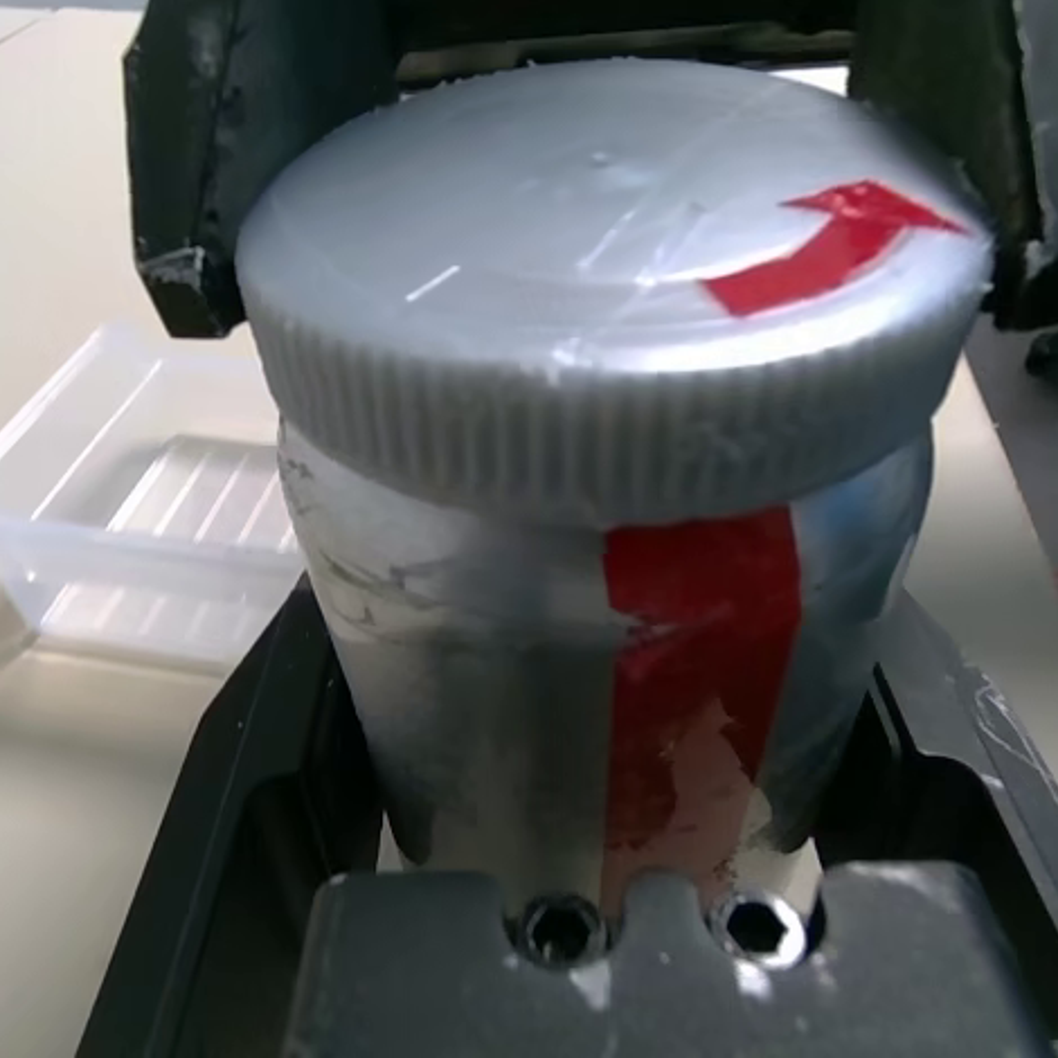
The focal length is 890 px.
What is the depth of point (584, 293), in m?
0.05
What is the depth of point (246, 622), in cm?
22.5
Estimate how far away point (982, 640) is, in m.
0.24
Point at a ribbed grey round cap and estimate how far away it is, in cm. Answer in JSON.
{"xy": [611, 291], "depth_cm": 5.5}
